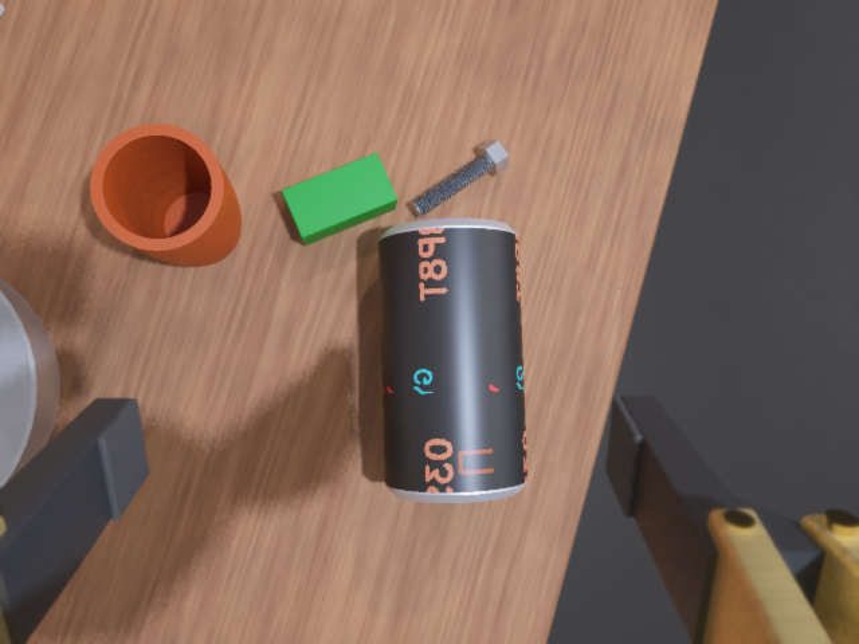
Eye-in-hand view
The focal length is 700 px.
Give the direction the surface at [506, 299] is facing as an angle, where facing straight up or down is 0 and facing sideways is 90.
Approximately 42 degrees
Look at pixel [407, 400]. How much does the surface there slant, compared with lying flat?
Approximately 46 degrees
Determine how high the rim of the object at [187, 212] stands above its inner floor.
Approximately 74 mm
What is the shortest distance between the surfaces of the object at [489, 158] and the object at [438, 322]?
Approximately 12 mm
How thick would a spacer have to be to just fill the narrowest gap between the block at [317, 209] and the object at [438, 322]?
Approximately 15 mm
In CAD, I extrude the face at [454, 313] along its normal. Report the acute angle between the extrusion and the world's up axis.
Approximately 5 degrees
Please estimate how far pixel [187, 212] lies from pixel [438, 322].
Approximately 145 mm
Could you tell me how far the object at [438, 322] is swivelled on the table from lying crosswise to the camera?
Approximately 88 degrees
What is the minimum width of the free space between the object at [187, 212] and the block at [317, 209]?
Approximately 21 mm
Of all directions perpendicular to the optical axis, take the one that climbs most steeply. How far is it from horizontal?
Approximately 7 degrees
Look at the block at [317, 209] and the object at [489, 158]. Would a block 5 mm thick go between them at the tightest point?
Yes
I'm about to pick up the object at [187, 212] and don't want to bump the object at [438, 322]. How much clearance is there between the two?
Approximately 65 mm
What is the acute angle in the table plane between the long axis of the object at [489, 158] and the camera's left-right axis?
Approximately 35 degrees
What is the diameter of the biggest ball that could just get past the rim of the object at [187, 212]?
Approximately 42 mm
